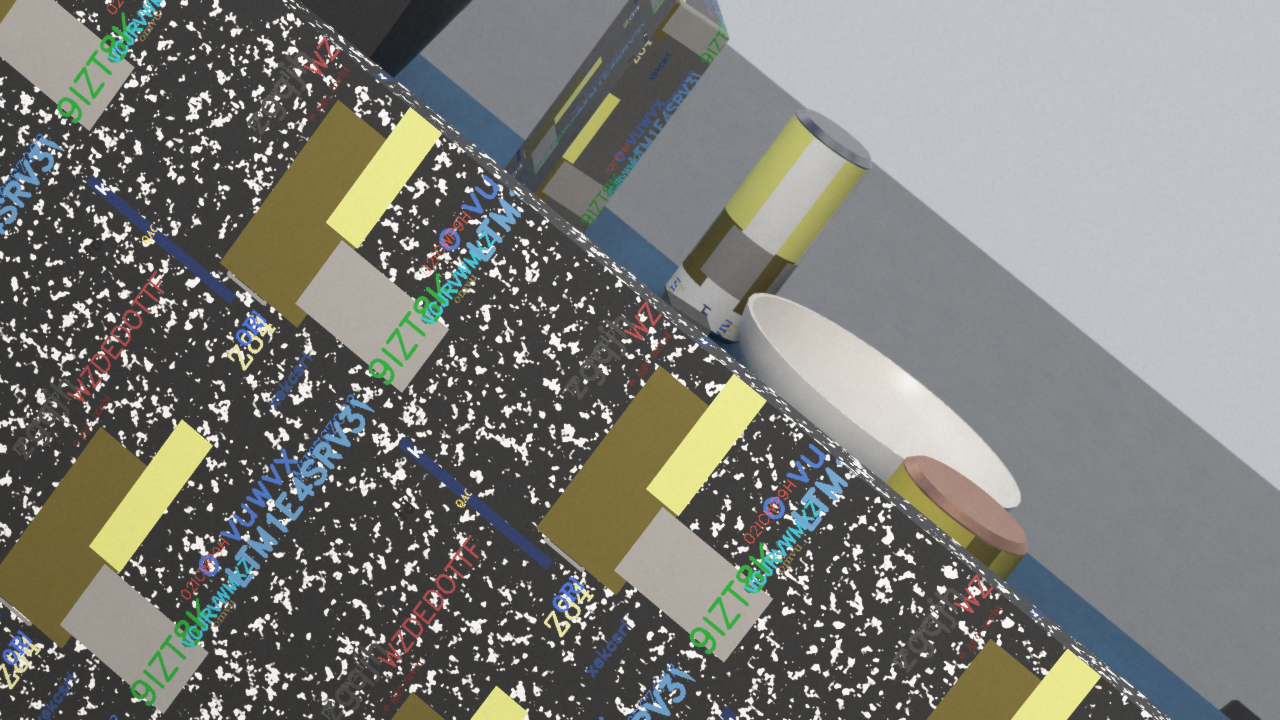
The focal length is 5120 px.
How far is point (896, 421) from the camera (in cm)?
290.0
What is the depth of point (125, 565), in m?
2.024
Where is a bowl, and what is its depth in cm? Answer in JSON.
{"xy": [862, 395], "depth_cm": 290.1}
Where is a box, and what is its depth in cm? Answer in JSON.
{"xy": [618, 104], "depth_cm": 268.5}
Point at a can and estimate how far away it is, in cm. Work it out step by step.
Position in the image: (771, 221)
Edge pixels: (703, 312), (842, 128)
Span in the image = sqrt((842 - 703)^2 + (312 - 128)^2) = 231 px
Physical span: about 13.0 cm
Distance = focal length * physical span / span in the image = 5120 * 13.0 / 231 = 288.1 cm
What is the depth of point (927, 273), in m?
6.840
